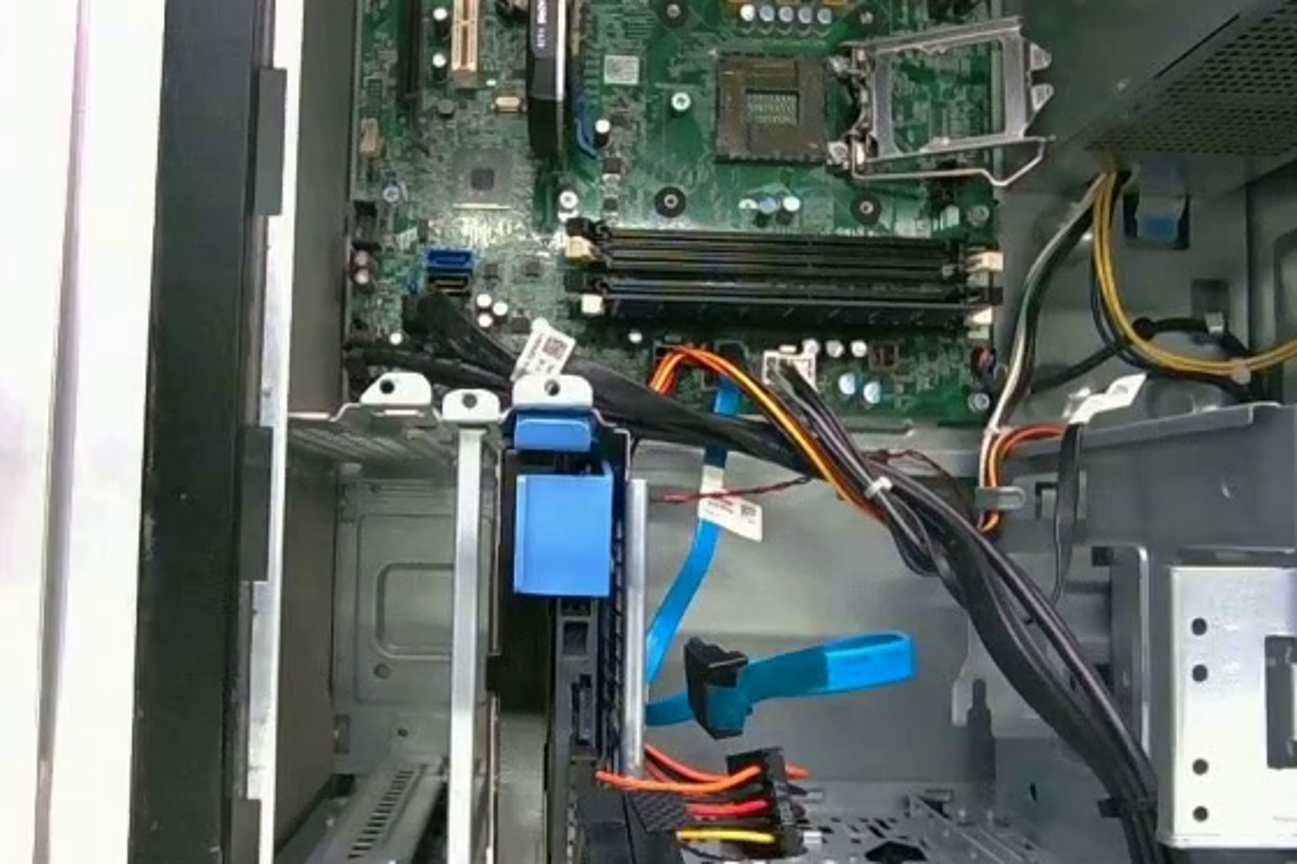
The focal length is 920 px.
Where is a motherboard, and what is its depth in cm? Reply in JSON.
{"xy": [610, 107], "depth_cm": 34.9}
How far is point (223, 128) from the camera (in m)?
0.186
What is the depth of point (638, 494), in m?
0.213
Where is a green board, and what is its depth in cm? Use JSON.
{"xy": [450, 172], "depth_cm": 34.6}
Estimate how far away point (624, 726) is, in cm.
20.8
